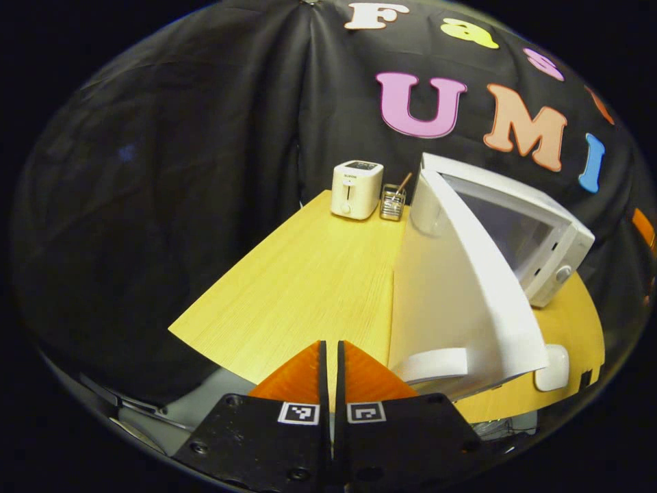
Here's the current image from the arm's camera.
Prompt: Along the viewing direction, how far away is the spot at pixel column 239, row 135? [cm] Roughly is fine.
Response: ~53 centimeters

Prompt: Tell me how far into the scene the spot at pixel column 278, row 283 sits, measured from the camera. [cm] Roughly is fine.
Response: ~40 centimeters

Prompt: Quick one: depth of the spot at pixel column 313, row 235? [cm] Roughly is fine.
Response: ~55 centimeters

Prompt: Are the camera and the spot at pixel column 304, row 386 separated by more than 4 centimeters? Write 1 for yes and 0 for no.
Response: 1

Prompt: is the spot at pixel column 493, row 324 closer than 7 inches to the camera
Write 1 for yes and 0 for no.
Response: 1

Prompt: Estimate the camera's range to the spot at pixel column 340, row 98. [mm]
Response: ~632 millimeters

